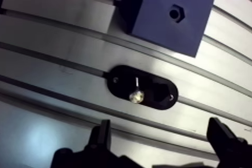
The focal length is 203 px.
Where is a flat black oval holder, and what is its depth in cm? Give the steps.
Position in the image: (158, 87)
Edges: (103, 75), (177, 99)
Span in the image = √((177 − 103)² + (99 − 75)²) = 78 px
Physical span ≈ 11.2 cm
Distance = focal length × physical span / span in the image = 203 × 11.2 / 78 = 29.1 cm
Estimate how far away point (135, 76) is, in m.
0.27
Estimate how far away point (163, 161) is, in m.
0.32
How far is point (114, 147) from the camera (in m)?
0.30
